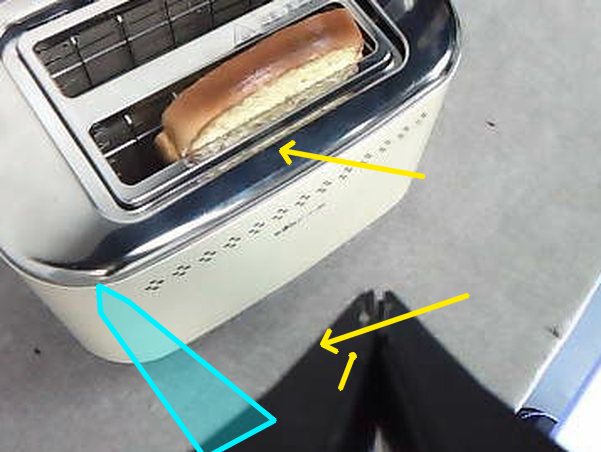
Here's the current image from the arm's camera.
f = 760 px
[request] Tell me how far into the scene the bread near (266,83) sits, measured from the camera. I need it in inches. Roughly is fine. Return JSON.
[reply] {"estimate_in": 13}
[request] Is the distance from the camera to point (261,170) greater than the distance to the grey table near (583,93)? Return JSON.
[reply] {"estimate": false}
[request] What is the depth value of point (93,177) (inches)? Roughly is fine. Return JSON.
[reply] {"estimate_in": 13}
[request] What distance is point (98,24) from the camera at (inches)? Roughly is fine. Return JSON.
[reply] {"estimate_in": 15}
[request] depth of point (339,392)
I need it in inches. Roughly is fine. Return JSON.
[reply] {"estimate_in": 4}
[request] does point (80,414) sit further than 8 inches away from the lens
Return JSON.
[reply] {"estimate": true}
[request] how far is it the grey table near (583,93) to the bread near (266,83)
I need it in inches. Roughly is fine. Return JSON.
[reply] {"estimate_in": 14}
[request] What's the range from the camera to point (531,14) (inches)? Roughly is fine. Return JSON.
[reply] {"estimate_in": 24}
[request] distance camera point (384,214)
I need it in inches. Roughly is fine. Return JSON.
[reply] {"estimate_in": 21}
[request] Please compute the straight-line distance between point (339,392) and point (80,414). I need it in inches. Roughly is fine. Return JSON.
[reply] {"estimate_in": 17}
